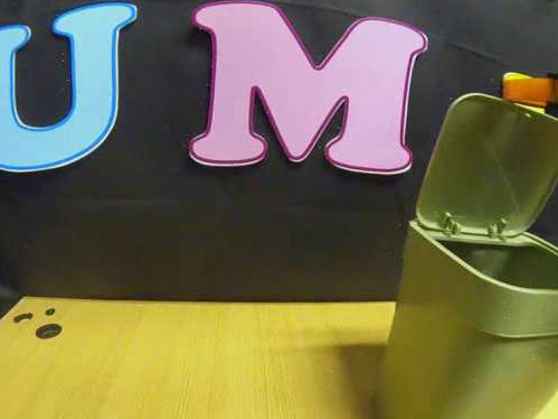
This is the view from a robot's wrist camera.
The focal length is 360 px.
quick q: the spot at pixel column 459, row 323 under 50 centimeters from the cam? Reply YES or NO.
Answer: YES
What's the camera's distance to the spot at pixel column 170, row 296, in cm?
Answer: 64.1 centimeters
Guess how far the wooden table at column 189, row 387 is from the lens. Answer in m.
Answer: 0.445 meters
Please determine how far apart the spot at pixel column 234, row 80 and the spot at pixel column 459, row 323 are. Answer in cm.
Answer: 43.6 centimeters
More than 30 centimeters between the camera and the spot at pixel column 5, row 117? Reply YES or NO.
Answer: YES
